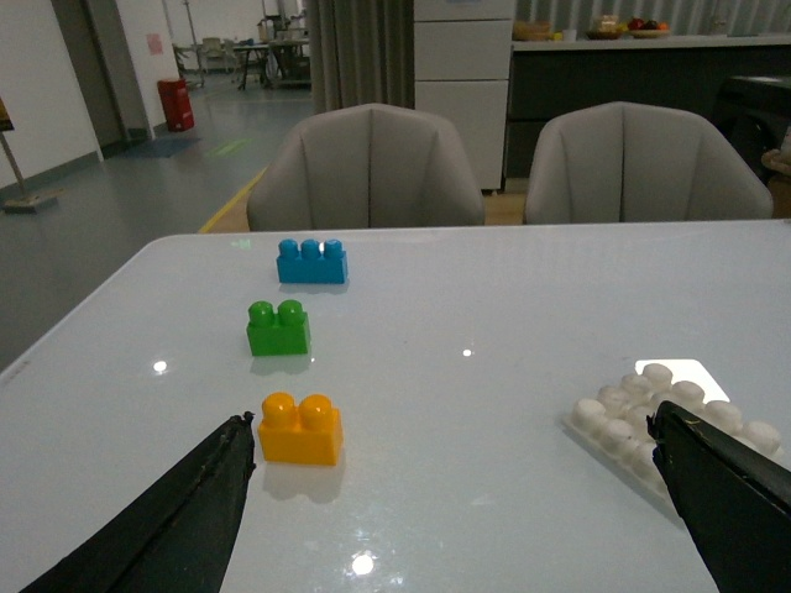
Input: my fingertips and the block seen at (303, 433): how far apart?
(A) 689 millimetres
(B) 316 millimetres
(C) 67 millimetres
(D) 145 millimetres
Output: (B) 316 millimetres
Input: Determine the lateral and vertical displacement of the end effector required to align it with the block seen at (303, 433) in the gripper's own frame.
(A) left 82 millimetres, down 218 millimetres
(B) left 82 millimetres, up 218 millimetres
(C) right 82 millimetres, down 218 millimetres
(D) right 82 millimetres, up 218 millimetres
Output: (A) left 82 millimetres, down 218 millimetres
